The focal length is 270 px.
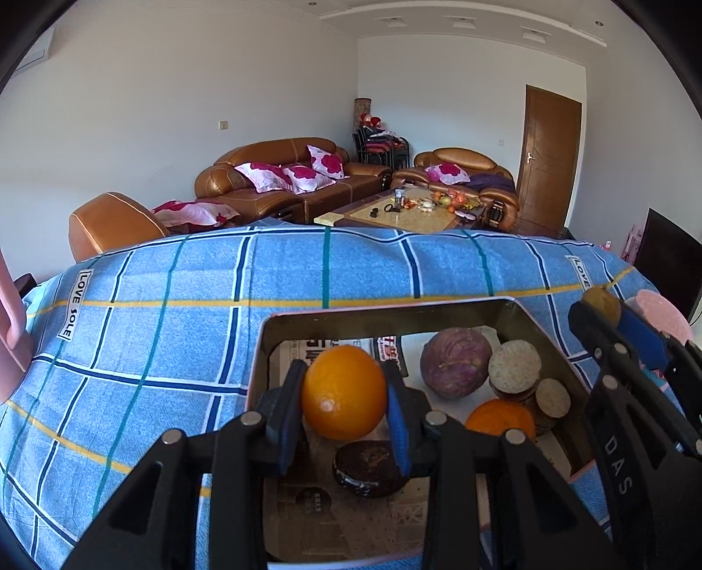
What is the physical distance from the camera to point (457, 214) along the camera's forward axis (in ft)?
5.186

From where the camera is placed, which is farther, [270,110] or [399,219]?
[270,110]

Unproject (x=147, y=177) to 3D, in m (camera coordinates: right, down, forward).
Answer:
(-1.614, -1.006, 1.605)

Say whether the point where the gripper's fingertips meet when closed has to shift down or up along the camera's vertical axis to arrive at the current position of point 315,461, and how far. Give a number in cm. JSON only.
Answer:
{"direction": "down", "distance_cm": 6.1}

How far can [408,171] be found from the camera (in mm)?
3027

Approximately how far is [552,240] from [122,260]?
1.832 feet

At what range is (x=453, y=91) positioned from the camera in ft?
9.282

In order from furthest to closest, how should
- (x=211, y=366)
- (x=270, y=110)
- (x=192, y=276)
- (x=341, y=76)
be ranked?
(x=341, y=76), (x=270, y=110), (x=192, y=276), (x=211, y=366)

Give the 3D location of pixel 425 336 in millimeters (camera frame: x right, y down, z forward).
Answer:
(68, 31, 213)

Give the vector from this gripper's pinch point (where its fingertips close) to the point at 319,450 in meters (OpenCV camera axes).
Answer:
(-0.014, 0.057, 0.014)

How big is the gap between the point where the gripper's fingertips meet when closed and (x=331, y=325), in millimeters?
67

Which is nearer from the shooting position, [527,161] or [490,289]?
[490,289]

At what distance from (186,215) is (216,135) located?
1492 millimetres

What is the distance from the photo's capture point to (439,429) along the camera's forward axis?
7.0cm

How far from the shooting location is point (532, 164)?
2.846 meters

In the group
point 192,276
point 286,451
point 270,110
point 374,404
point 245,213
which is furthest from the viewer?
point 270,110

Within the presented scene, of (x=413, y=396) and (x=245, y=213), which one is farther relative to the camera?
(x=245, y=213)

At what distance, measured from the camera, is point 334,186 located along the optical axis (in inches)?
95.48

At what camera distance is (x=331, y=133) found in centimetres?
333.1

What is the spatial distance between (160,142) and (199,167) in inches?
19.59

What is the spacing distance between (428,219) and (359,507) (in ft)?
5.170

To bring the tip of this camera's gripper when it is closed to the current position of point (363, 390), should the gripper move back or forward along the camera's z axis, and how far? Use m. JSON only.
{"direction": "back", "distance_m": 0.035}

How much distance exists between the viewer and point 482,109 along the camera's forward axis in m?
2.776

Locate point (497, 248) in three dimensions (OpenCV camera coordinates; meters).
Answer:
(0.168, -0.055, 0.253)

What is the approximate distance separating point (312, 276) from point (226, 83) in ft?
9.284

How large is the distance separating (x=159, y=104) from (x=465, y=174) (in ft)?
11.011

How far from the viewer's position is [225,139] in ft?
6.907
